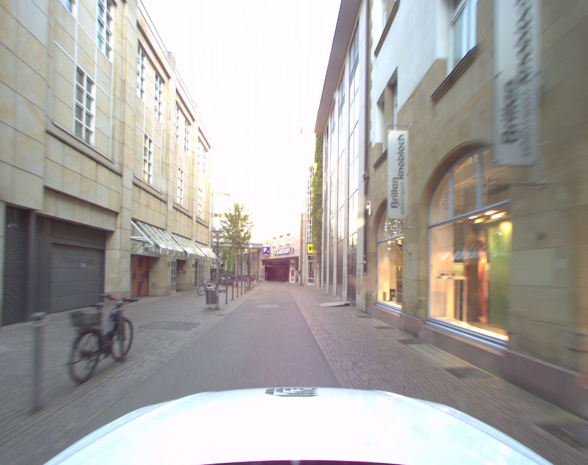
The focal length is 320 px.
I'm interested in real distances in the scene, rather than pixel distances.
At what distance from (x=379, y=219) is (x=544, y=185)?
7184 millimetres

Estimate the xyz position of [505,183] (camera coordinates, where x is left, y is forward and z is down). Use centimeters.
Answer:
(-255, 397, -56)

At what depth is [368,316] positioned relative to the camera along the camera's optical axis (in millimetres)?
10500

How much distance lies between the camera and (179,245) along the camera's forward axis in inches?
851

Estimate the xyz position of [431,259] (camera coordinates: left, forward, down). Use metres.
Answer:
(-3.14, 7.35, 0.63)

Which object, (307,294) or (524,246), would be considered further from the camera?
(307,294)

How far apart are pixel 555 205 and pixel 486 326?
2.65 meters

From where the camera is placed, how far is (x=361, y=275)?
1191 centimetres

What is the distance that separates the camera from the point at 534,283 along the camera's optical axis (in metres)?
3.91

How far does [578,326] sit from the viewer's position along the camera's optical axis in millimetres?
3330

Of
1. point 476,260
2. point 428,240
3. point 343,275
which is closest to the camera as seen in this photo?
point 476,260

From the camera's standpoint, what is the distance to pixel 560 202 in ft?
12.0

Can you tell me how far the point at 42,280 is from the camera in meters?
9.68

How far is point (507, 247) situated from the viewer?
4380 mm

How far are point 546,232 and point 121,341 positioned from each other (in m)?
6.28

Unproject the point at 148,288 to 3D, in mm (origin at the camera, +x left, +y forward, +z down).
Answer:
(8571, 18184, 3271)

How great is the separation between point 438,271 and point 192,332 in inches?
250

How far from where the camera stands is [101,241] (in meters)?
13.1

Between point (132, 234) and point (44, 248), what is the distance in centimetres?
509

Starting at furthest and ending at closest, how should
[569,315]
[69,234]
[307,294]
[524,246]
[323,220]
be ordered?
[323,220] > [307,294] > [69,234] > [524,246] > [569,315]

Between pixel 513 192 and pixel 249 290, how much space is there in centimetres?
2335

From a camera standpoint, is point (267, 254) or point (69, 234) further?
point (267, 254)

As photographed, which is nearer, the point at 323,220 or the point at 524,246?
the point at 524,246
